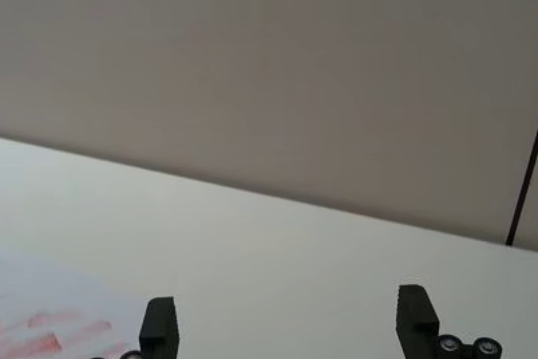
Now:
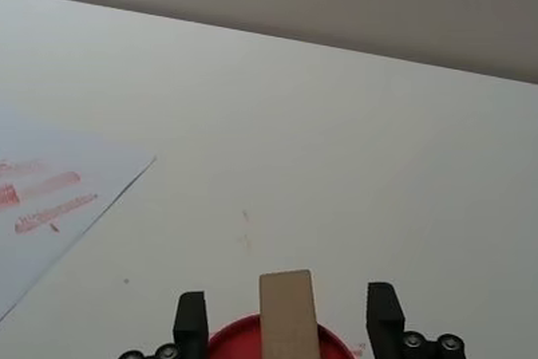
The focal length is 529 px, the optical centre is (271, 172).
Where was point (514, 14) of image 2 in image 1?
[459, 186]
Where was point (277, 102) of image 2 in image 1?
[273, 255]
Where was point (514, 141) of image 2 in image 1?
[466, 290]
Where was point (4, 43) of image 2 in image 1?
[31, 197]
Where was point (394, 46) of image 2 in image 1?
[365, 205]
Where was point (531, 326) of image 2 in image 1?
out of view
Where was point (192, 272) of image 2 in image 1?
out of view
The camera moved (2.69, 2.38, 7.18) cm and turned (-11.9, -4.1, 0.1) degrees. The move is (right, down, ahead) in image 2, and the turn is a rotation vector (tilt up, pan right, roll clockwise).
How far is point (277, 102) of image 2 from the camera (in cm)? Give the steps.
In image 1: (273, 255)
Lens distortion: small
Corrected for the turn = (273, 255) rotated by (11.9, 4.1, -0.1) degrees = (311, 144)
Shift in y = 144 - 102 = 42 px
Pixels from centre = 144 - 172 = -28 px
Depth = (focal length * move down - pixels from centre * move ahead) / shift = (529 * 2.38 - (-28) * 7.18) / 42 = (1259.02 - (-201.04)) / 42 = 1460.06 / 42 = 34.8 cm
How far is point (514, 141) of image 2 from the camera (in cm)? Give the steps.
In image 1: (466, 290)
Lens distortion: small
Corrected for the turn = (466, 290) rotated by (11.9, 4.1, -0.1) degrees = (505, 180)
Shift in y = 180 - 141 = 39 px
Pixels from centre = 180 - 172 = 8 px
Depth = (focal length * move down - pixels from centre * move ahead) / shift = (529 * 2.38 - 8 * 7.18) / 39 = (1259.02 - 57.44) / 39 = 1201.58 / 39 = 30.8 cm
